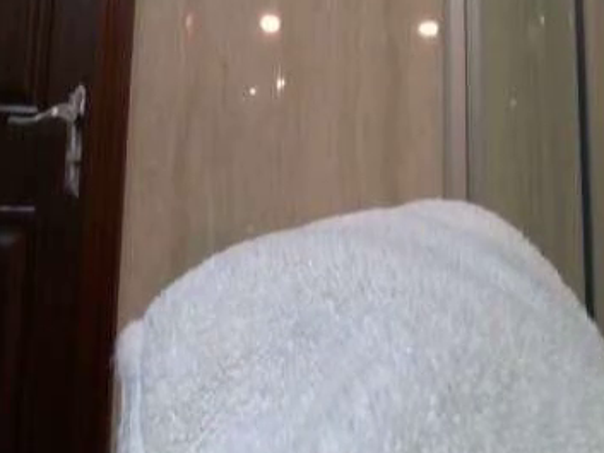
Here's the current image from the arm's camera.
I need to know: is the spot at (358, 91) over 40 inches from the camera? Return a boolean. False
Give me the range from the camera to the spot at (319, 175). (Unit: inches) 33.0 inches.
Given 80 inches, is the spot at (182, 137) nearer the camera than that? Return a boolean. True
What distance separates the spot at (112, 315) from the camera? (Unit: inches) 32.6 inches.
